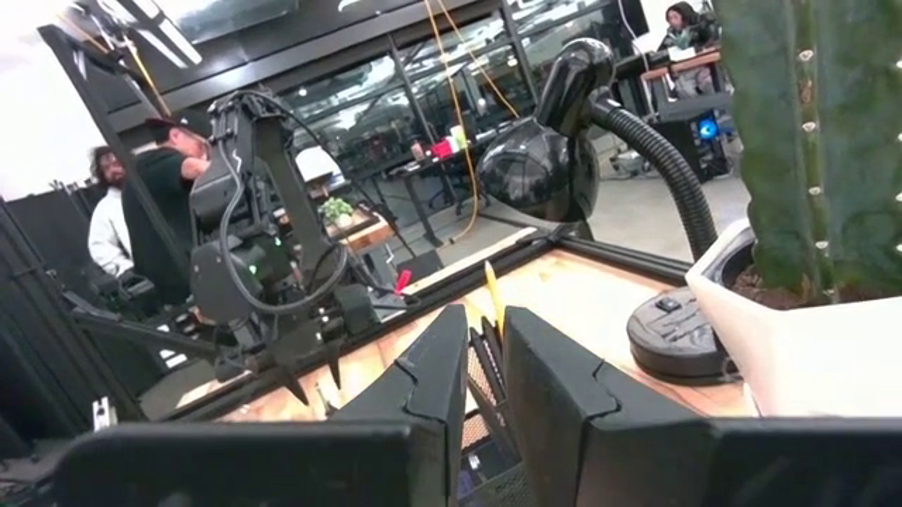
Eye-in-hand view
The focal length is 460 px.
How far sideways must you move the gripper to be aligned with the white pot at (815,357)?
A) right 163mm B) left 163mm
A
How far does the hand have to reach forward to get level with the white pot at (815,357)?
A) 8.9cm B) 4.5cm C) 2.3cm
A
